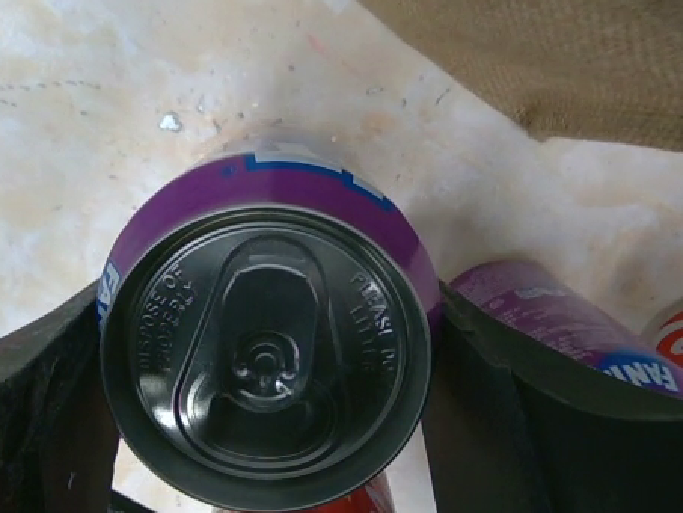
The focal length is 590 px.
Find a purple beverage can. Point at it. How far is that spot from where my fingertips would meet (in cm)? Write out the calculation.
Where the fingertips would meet: pixel (279, 281), depth ≈ 14.9 cm
Purple beverage can: pixel (269, 301), depth ≈ 10.2 cm
Forward = object depth - fingertip depth = 10.2 - 14.9 = -4.7 cm
Right of the fingertips ≈ -0.1 cm
Down from the fingertips ≈ -0.3 cm
Straight-line distance = √(forward² + right² + down²) = √((-4.7)² + (-0.1)² + (-0.3)²) = 4.7 cm
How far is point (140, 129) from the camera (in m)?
0.244
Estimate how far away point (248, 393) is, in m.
0.104
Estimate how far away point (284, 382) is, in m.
0.103
